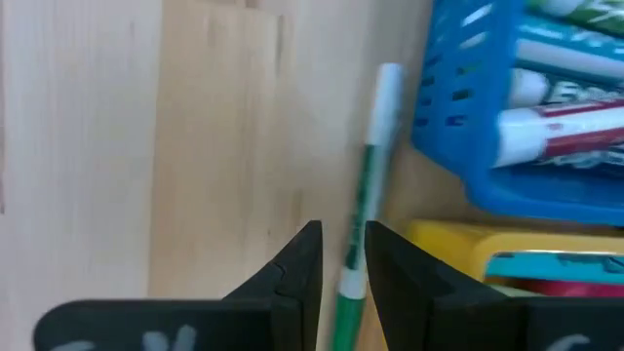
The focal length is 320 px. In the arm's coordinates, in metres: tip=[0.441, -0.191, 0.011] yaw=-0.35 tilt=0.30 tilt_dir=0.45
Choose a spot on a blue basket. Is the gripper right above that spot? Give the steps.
Blue basket: pixel (458, 107)
Spot straight below the gripper: (329, 217)
Error right in the image ≈ 0.027 m
Error up in the image ≈ 0.041 m
Image right, in the arm's axes = (cos(yaw), sin(yaw)) = (cos(-0.35), sin(-0.35)) = (0.939, -0.343)
Image up, in the arm's axes = (-sin(yaw), cos(yaw)) = (0.343, 0.939)
Move = error right × image right + error up × image up = 0.027 × (0.939, -0.343) + 0.041 × (0.343, 0.939) = (0.039, 0.029) m
New position = tip + move = (0.441, -0.191) + (0.039, 0.029) = (0.480, -0.162) m
Length of the move = √(0.039² + 0.029²) = 0.049 m
Lined up (within 0.02 m)? 0.049 ≥ 0.02, so no
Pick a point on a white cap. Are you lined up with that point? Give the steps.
White cap: pixel (384, 105)
Spot straight below the gripper: (329, 217)
Error right in the image ≈ 0.020 m
Error up in the image ≈ 0.044 m
Image right, in the arm's axes = (cos(yaw), sin(yaw)) = (cos(-0.35), sin(-0.35)) = (0.939, -0.343)
Image up, in the arm's axes = (-sin(yaw), cos(yaw)) = (0.343, 0.939)
Move = error right × image right + error up × image up = 0.020 × (0.939, -0.343) + 0.044 × (0.343, 0.939) = (0.034, 0.034) m
New position = tip + move = (0.441, -0.191) + (0.034, 0.034) = (0.475, -0.157) m
Length of the move = √(0.034² + 0.034²) = 0.048 m
Lined up (within 0.02 m)? 0.048 ≥ 0.02, so no
